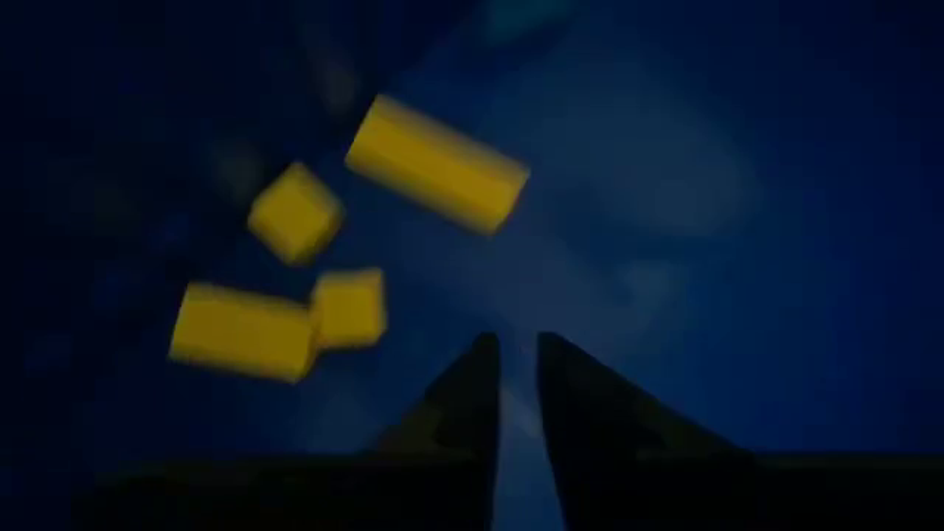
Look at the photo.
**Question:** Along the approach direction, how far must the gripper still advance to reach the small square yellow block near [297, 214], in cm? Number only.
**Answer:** 12.4

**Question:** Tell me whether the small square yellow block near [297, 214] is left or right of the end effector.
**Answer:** left

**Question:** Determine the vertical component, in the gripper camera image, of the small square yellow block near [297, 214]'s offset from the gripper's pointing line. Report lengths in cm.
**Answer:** 0.3 up

